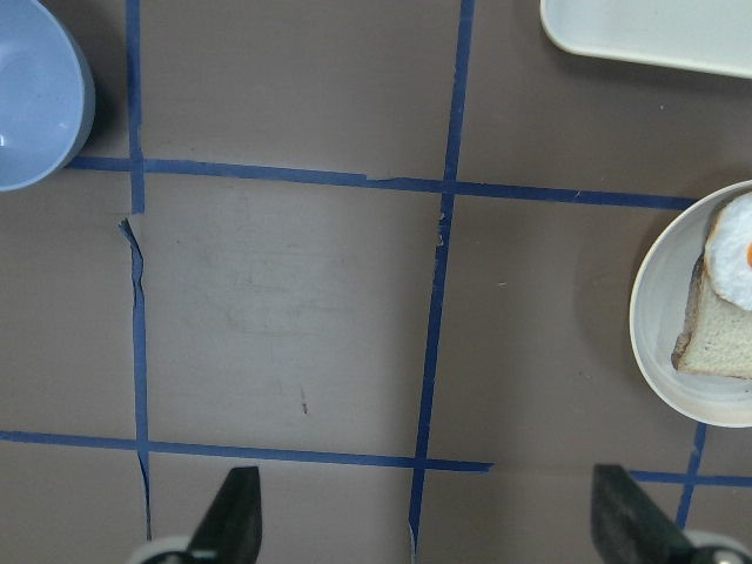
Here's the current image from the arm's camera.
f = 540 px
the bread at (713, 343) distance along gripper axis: 27.0 cm.
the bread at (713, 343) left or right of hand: Right.
